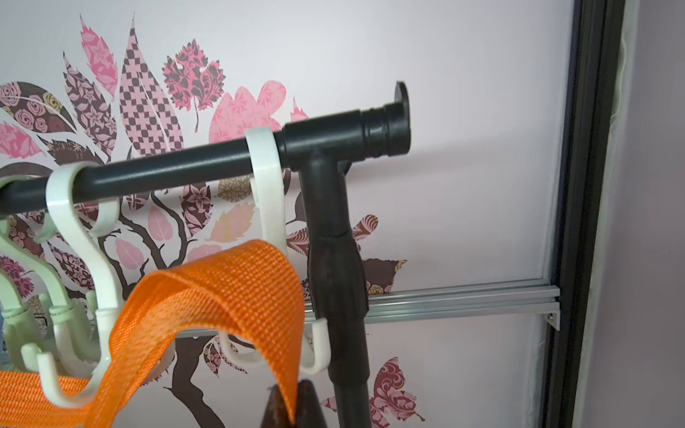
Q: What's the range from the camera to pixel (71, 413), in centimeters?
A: 16.6 cm.
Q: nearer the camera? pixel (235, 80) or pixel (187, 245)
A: Pixel (235, 80).
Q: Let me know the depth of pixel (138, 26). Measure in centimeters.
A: 37.9 cm.
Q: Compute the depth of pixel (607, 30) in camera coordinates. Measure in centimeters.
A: 37.3 cm.
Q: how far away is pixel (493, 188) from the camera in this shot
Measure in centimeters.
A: 46.1 cm.
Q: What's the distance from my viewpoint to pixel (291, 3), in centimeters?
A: 38.0 cm.
